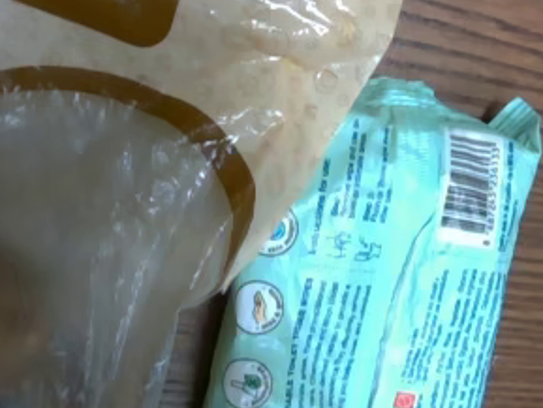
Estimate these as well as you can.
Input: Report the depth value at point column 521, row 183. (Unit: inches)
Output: 6.0 inches.
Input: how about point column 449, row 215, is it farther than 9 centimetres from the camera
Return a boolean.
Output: True
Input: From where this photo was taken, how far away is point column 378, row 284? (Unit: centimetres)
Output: 14.8 centimetres.
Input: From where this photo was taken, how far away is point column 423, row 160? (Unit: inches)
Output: 5.8 inches.
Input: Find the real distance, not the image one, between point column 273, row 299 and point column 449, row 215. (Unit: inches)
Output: 1.9 inches.
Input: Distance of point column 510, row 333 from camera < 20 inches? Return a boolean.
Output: True
